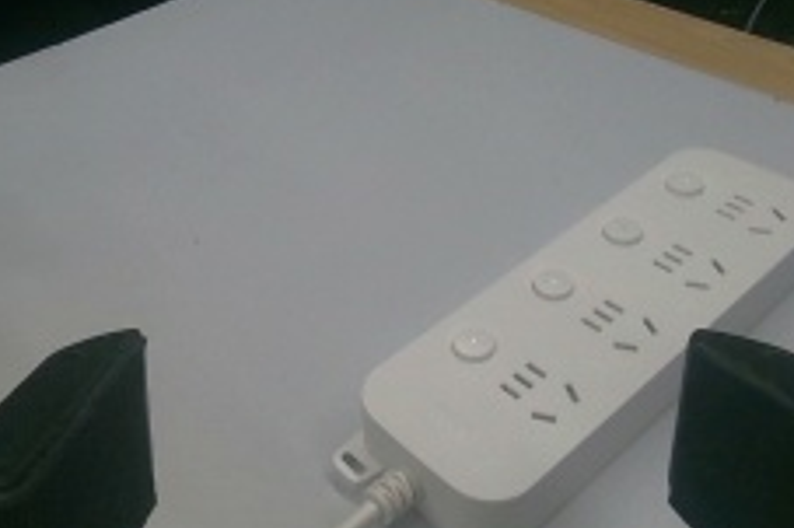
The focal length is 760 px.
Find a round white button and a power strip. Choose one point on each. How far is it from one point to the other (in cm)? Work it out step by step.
Round white button: pixel (473, 344), depth ~ 26.0 cm
Power strip: pixel (515, 396), depth ~ 24.5 cm
Offset in the image plane ~ 2.0 cm
Depth offset = 26.0 - 24.5 = 1.5 cm
Total distance = sqrt(offset in the image plane**2 + depth offset**2) = sqrt(2.0**2 + 1.5**2) = 2.5 cm
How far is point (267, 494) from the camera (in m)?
0.266
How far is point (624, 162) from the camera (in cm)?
37.9
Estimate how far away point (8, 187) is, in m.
0.419
